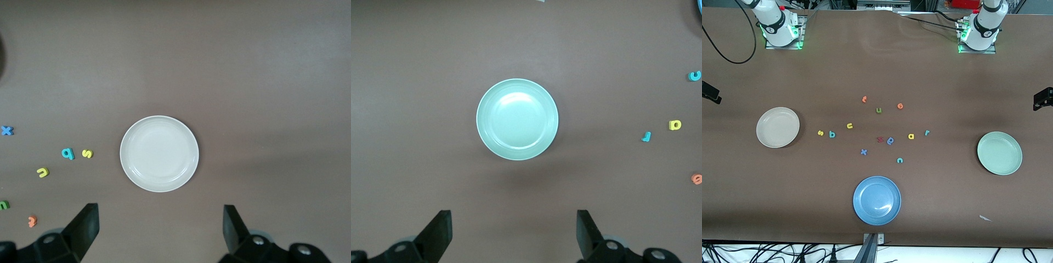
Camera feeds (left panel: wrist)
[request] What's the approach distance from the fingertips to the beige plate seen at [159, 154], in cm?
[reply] Roughly 38.8 cm
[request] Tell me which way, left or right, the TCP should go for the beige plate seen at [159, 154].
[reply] Left
